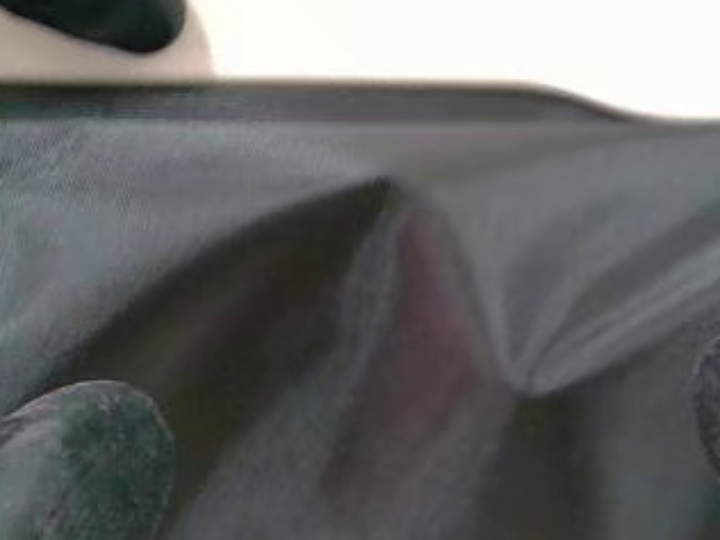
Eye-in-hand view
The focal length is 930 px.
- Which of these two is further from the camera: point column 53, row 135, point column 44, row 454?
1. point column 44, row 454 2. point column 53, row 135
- 2
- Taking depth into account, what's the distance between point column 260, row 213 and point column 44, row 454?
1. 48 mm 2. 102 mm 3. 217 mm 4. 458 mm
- 2
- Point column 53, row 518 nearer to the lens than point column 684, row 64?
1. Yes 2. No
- 1
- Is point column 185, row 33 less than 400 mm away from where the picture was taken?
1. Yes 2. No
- 1
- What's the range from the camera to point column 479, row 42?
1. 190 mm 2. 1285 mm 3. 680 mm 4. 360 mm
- 1
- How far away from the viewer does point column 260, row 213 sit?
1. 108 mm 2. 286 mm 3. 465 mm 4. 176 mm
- 4
